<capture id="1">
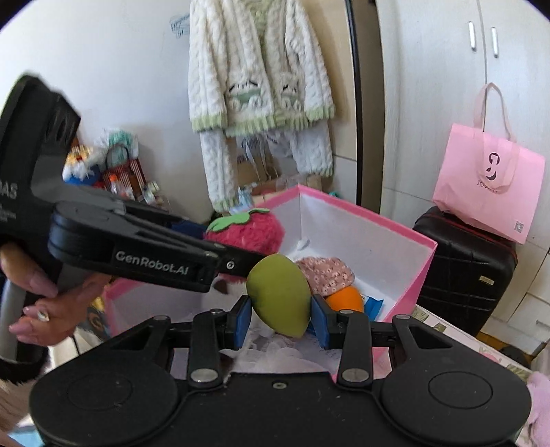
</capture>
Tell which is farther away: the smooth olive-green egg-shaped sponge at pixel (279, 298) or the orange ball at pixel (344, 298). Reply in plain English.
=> Ranking the smooth olive-green egg-shaped sponge at pixel (279, 298) and the orange ball at pixel (344, 298) by depth, the farther comes out as the orange ball.
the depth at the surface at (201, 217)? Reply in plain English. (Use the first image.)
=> From where the picture was taken, the surface at (201, 217) is about 63.1 inches away.
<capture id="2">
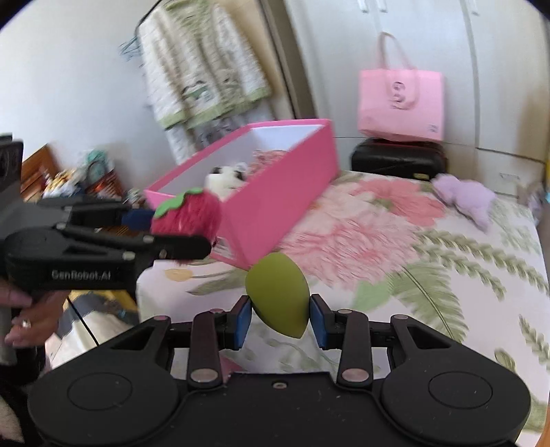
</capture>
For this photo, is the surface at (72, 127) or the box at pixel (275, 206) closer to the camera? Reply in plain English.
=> Between the surface at (72, 127) and the box at pixel (275, 206), the lens is nearest to the box at pixel (275, 206).
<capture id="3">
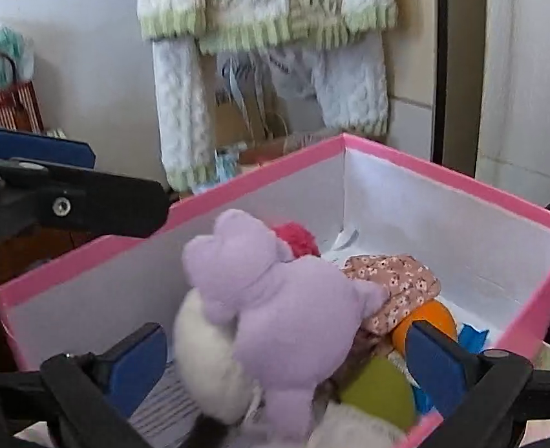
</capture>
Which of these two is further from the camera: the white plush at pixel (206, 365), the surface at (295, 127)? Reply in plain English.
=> Depth comparison of the white plush at pixel (206, 365) and the surface at (295, 127): the farther is the surface at (295, 127).
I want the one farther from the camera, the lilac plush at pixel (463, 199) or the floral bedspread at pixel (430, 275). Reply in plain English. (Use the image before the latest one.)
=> Of the pair the lilac plush at pixel (463, 199) and the floral bedspread at pixel (430, 275), the one farther out is the lilac plush.
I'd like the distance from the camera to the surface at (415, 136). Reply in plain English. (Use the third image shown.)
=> Judging by eye, the surface at (415, 136) is 47.0 inches from the camera.
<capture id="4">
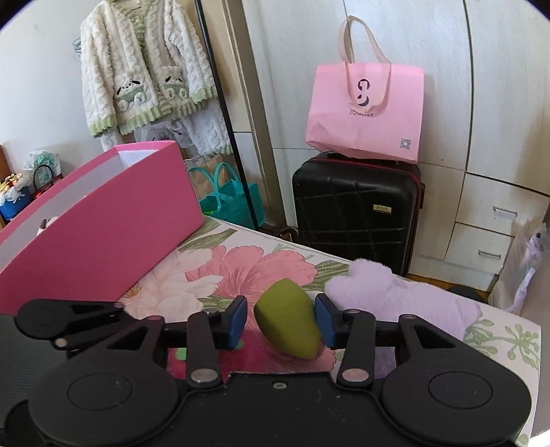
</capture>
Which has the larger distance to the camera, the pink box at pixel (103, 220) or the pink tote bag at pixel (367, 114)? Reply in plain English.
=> From the camera's viewpoint, the farther of the pink box at pixel (103, 220) and the pink tote bag at pixel (367, 114) is the pink tote bag.
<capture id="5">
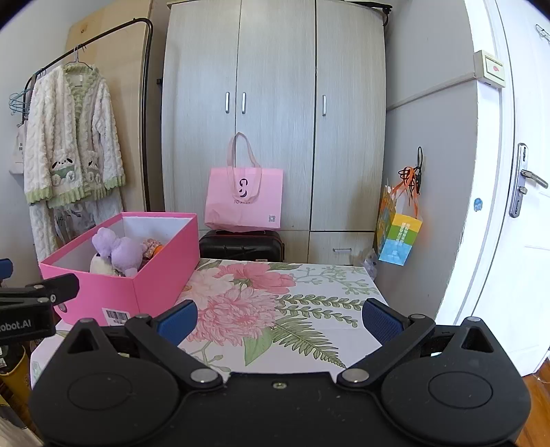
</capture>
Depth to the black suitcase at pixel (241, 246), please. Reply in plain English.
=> The range from the camera to the black suitcase at pixel (241, 246) is 39.7 inches.
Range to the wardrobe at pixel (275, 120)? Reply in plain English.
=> Along the camera's viewing axis, the wardrobe at pixel (275, 120) is 40.7 inches out.
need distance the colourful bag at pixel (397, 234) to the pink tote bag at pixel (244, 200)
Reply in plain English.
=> Measured point to point, the colourful bag at pixel (397, 234) and the pink tote bag at pixel (244, 200) are 23.9 inches apart.
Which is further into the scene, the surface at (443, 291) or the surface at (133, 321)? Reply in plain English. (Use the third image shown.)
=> Between the surface at (443, 291) and the surface at (133, 321), the greater distance from the camera belongs to the surface at (443, 291).
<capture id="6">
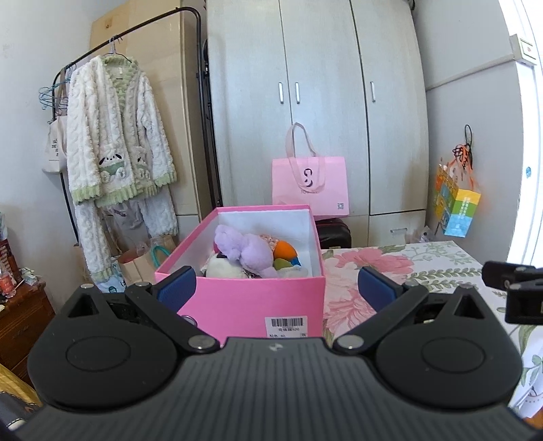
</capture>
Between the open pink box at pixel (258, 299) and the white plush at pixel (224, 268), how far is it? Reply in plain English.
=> Measured in 3D, the distance from the white plush at pixel (224, 268) to the open pink box at pixel (258, 299) is 4.6 inches.
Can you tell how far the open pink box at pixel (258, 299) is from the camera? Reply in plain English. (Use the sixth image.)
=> From where the picture was taken, the open pink box at pixel (258, 299) is about 10.5 inches away.
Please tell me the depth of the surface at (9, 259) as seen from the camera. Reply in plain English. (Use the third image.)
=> Along the camera's viewing axis, the surface at (9, 259) is 41.1 inches out.
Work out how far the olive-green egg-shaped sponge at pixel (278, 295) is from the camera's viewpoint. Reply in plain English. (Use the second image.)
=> Relative to the camera, the olive-green egg-shaped sponge at pixel (278, 295) sits at a depth of 5.3 inches.
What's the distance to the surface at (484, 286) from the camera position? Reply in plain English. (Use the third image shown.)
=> The photo places the surface at (484, 286) at a depth of 12.8 inches.
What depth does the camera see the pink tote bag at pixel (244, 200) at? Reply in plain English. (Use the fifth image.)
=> Looking through the camera, the pink tote bag at pixel (244, 200) is about 40.7 inches away.
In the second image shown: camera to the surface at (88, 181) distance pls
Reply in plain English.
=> Judging by eye, the surface at (88, 181) is 42.7 inches from the camera.
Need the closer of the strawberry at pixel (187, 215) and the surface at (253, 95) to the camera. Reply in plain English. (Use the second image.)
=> Measured from the camera, the closer of the strawberry at pixel (187, 215) and the surface at (253, 95) is the strawberry at pixel (187, 215).
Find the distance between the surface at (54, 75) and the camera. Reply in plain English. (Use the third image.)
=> The scene depth at the surface at (54, 75) is 50.5 inches.
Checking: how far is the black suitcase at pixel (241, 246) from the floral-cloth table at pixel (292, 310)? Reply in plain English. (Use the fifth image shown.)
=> As the crow flies, the black suitcase at pixel (241, 246) to the floral-cloth table at pixel (292, 310) is 24.5 inches.
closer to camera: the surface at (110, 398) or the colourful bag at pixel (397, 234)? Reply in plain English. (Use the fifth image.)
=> Comparing the surface at (110, 398) with the colourful bag at pixel (397, 234), the nearer to the camera is the surface at (110, 398).
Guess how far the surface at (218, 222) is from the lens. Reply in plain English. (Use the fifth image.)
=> The depth of the surface at (218, 222) is 40.4 inches.
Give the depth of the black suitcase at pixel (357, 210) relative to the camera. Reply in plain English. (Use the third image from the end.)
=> The distance from the camera to the black suitcase at pixel (357, 210) comes out to 25.4 inches.
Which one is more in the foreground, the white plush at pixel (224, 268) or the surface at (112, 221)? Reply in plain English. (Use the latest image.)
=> Between the surface at (112, 221) and the white plush at pixel (224, 268), the nearer to the camera turns out to be the white plush at pixel (224, 268).
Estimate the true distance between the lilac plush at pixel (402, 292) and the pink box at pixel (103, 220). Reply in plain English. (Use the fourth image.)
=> The lilac plush at pixel (402, 292) and the pink box at pixel (103, 220) sit about 9.9 inches from each other.
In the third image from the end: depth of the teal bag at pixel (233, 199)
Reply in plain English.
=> From where the picture was taken, the teal bag at pixel (233, 199) is about 38.1 inches away.
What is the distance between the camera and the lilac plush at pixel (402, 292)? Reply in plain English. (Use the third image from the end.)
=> The lilac plush at pixel (402, 292) has a depth from the camera of 5.9 inches.
